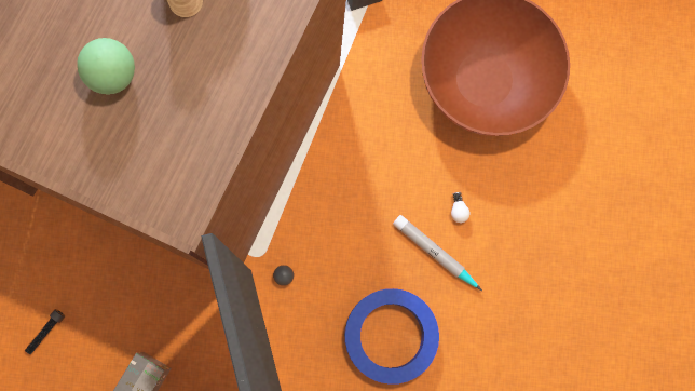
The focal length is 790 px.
Prompt: From the camera's point of view, which is nearer: the bolt near x=45, y=331 or pixel x=195, y=250?
Response: pixel x=195, y=250

Prompt: From the camera's point of view, which is nearer: pixel x=418, y=304 or pixel x=189, y=230?
Response: pixel x=189, y=230

Prompt: From the camera's point of view, which is nearer: the ball near x=283, y=274 or pixel x=256, y=110?
Response: pixel x=256, y=110

Prompt: Looking at this photo, what's the depth of pixel x=339, y=99 in metres? Just the number.
Response: 1.003

Prompt: How far apart are the bolt near x=45, y=331 and the ball near x=283, y=274 in real space, point to point in metres? Just the number.
Response: 0.288

Prompt: what's the real distance pixel x=195, y=250 to pixel x=339, y=99
Measure in metres. Just the number.
Response: 0.425

Prompt: What distance separates pixel x=507, y=251 from the camera in metres? Just the number.
Response: 0.980

Prompt: What's the camera depth reading for pixel x=284, y=281 in metres? Just the number.
Response: 0.940

